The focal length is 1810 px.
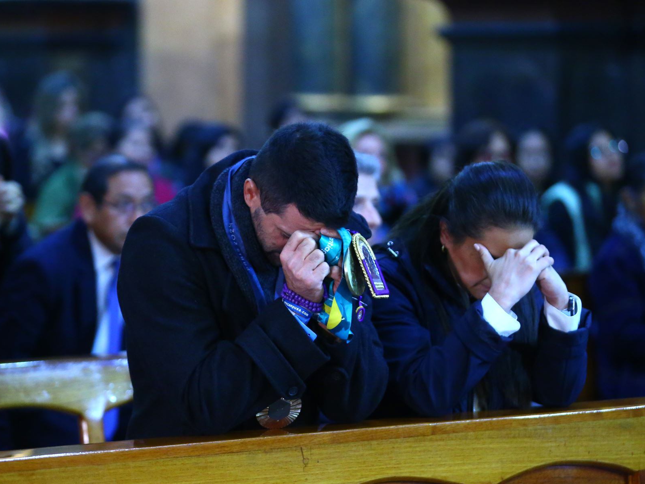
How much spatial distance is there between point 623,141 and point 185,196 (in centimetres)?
939

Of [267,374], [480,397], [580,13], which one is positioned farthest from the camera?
[580,13]

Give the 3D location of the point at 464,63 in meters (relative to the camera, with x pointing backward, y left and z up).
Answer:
(-14.26, -1.12, 1.40)

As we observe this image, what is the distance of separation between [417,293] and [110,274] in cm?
252

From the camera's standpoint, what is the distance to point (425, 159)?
64.1 feet

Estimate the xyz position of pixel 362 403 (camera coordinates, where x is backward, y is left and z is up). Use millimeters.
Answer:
(-4164, -92, -372)

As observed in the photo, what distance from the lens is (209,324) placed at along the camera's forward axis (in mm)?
4125

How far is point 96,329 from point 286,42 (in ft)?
42.4

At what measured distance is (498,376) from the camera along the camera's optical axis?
4.80 metres

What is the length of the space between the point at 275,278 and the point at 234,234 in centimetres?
16

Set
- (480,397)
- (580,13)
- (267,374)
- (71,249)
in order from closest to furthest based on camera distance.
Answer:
(267,374) → (480,397) → (71,249) → (580,13)

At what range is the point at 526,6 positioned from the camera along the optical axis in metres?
13.6

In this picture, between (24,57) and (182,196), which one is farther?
(24,57)

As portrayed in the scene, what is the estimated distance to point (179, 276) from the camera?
4.10 meters

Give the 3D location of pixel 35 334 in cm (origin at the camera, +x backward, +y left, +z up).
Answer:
(-663, 105, -34)

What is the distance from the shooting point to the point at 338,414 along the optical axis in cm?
419

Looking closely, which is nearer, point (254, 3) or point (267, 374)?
point (267, 374)

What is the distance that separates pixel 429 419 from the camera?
4226mm

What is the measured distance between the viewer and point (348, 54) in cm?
2089

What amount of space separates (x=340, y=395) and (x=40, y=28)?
47.8ft

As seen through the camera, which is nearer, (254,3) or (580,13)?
(580,13)

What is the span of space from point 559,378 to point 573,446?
0.41 m

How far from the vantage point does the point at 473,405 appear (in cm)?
477
